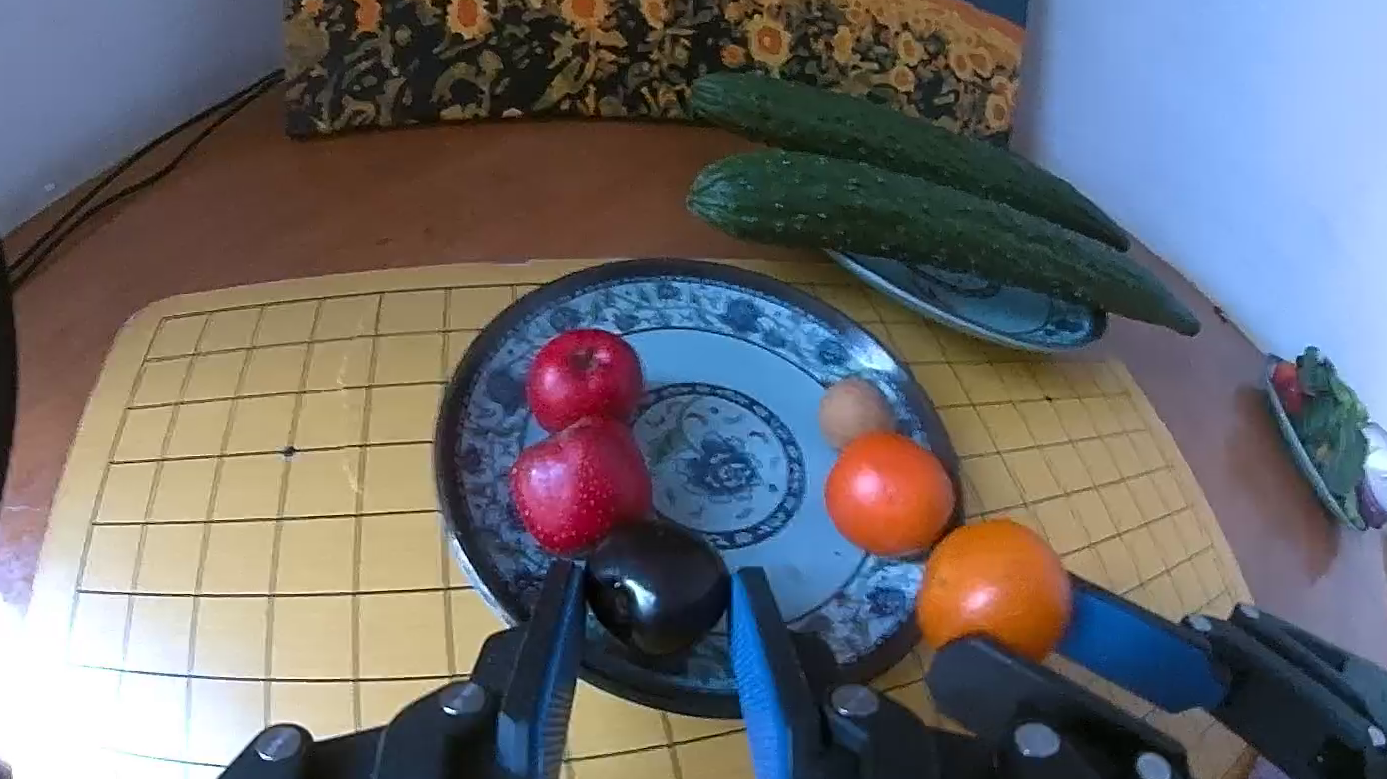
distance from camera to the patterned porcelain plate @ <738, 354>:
19.9 cm
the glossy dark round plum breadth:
2.6 cm
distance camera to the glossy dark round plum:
11.2 cm
